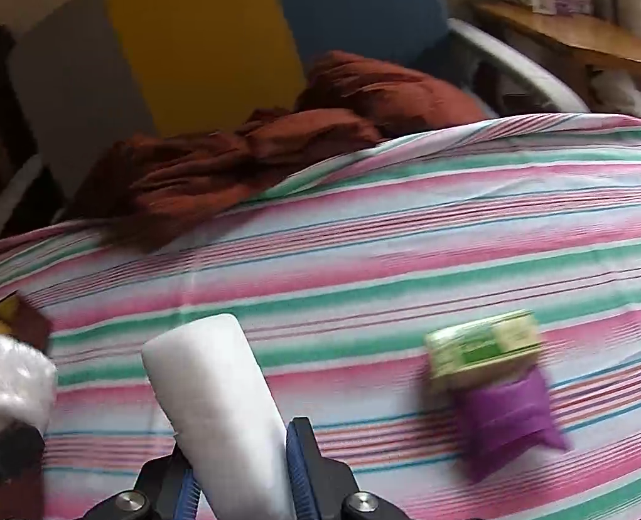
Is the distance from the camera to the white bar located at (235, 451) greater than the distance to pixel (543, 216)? No.
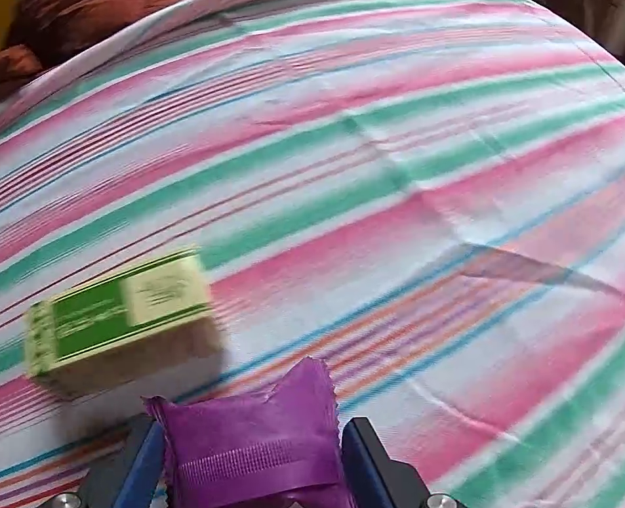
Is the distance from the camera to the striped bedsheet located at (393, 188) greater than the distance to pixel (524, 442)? Yes.
